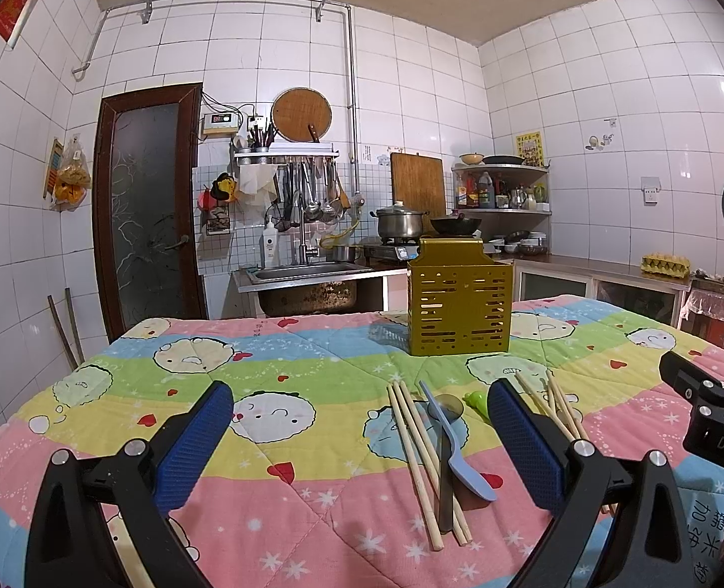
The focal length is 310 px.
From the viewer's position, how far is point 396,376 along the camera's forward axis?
0.372 metres

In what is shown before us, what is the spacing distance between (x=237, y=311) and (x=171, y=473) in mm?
1719

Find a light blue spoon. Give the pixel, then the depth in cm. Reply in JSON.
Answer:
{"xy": [456, 458], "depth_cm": 20.2}

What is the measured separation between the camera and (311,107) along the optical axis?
5.211 ft

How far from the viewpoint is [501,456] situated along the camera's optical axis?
21.0cm

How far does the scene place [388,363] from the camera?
411mm

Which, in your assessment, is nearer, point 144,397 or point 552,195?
point 144,397

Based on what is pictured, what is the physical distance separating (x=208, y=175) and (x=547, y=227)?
2.284 meters

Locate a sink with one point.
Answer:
[308,271]

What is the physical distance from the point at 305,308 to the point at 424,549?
47.39 inches

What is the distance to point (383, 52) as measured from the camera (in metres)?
1.725

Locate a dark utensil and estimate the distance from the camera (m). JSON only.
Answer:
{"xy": [445, 494], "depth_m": 0.176}

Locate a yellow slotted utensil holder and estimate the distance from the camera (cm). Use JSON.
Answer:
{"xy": [460, 304], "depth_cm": 41.9}

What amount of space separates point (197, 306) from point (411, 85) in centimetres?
205.7

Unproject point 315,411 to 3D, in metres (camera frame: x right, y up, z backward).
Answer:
(-0.048, -0.120, -0.300)

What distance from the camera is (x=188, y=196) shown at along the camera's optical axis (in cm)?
142.7

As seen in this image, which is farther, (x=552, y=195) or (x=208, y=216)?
(x=552, y=195)

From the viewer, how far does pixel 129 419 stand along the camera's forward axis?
0.240m

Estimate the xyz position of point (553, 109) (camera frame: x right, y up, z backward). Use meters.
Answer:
(1.416, 1.370, -1.663)

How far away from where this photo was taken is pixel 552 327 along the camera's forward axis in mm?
472

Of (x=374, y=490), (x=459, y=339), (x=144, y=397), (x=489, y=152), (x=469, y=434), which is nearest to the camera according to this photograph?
(x=374, y=490)
